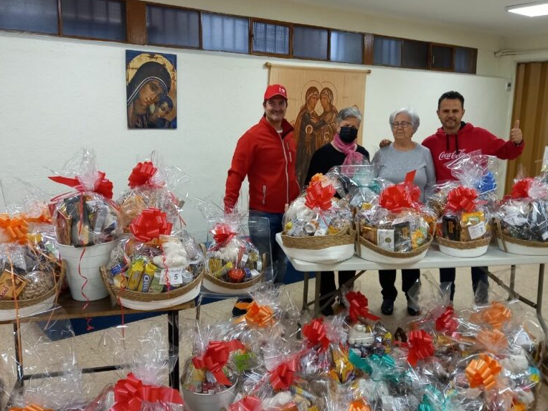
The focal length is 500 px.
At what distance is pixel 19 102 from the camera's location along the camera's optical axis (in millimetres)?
3510

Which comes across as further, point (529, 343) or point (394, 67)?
point (394, 67)

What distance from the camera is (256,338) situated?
7.15ft

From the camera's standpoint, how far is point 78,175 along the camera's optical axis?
1.91 m

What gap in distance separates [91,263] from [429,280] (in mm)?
1723

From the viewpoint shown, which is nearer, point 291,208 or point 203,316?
point 291,208

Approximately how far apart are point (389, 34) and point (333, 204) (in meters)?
4.10

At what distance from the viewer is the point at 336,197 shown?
2338 millimetres

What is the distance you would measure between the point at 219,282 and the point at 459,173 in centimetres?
130

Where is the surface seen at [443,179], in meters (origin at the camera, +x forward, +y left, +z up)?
(2.95, -1.00, 0.15)

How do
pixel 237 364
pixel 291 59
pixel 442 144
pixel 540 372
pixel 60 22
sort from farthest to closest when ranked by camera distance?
pixel 291 59, pixel 60 22, pixel 442 144, pixel 540 372, pixel 237 364

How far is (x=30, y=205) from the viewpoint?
6.63 ft

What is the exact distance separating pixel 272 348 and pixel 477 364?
825 millimetres

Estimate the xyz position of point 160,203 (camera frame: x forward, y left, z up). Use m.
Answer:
(2.26, 0.51, 0.01)

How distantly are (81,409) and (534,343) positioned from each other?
2.10 m

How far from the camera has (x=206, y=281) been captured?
7.38 feet

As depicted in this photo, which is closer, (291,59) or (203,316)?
(203,316)

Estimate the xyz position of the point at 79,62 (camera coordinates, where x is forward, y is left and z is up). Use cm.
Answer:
(372, 142, 105)

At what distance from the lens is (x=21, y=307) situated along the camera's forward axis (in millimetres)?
1666

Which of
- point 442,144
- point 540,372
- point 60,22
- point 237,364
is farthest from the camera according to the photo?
point 60,22

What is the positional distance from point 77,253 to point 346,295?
134 cm

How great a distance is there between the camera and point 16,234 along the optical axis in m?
1.74

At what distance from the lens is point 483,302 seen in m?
2.74
